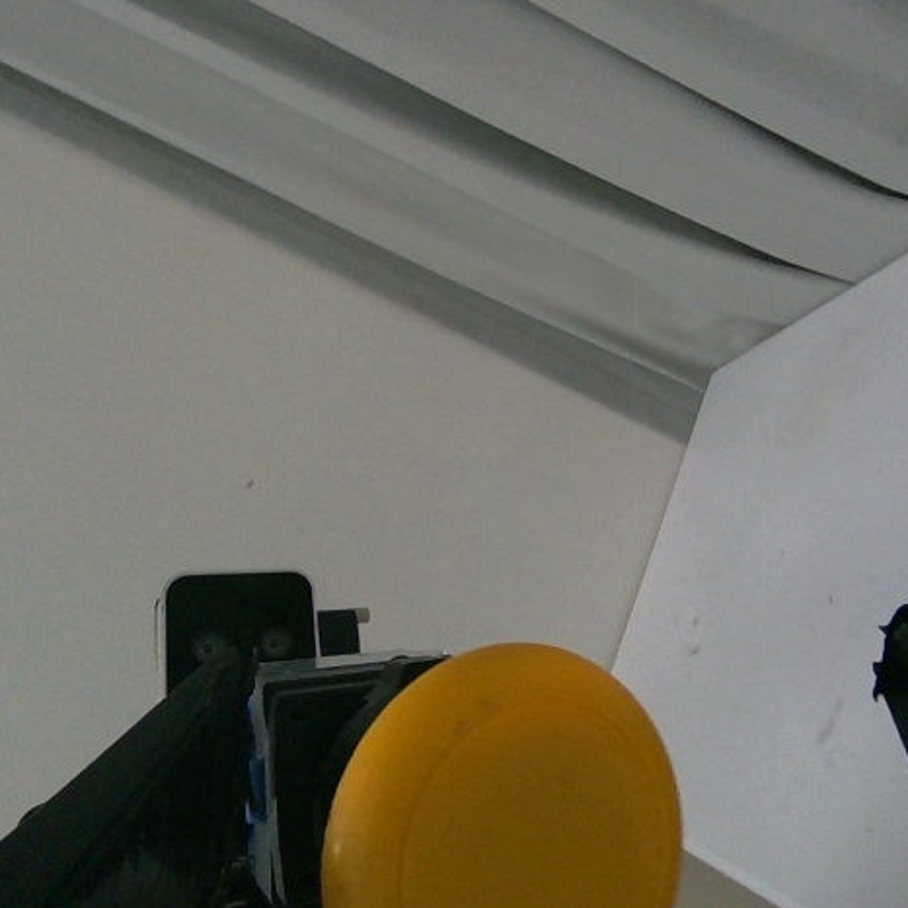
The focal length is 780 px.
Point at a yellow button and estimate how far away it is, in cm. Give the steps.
Position in the image: (503, 799)
Endpoints: (338, 789), (677, 789)
Size in the image = 677 - 338 = 339 px
Actual size ≈ 3.3 cm
Depth = focal length × actual size / size in the image = 780 × 3.3 / 339 = 7.6 cm
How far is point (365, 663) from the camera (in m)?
0.119
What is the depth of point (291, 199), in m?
0.815
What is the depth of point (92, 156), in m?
0.794
